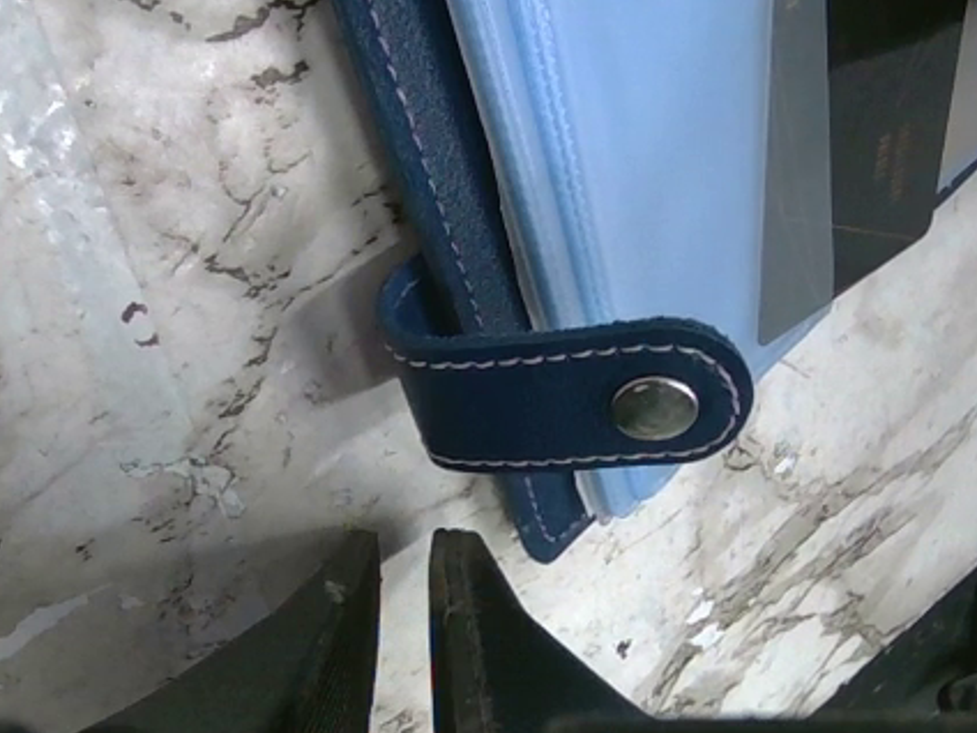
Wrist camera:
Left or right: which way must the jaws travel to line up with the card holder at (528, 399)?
From what I can see, right.
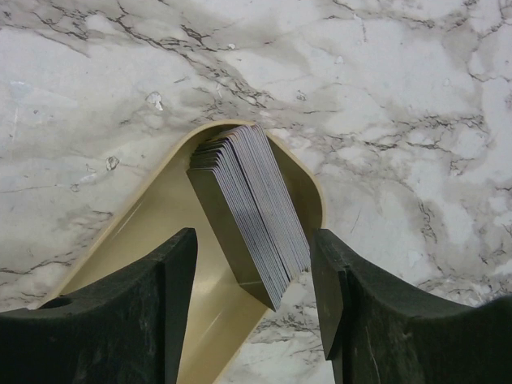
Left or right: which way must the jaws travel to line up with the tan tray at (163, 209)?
From what I can see, left.
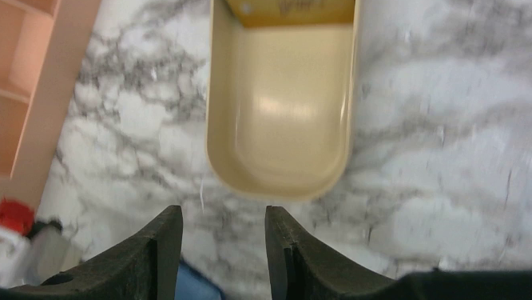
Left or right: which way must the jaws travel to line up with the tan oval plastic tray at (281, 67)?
From what I can see, right.
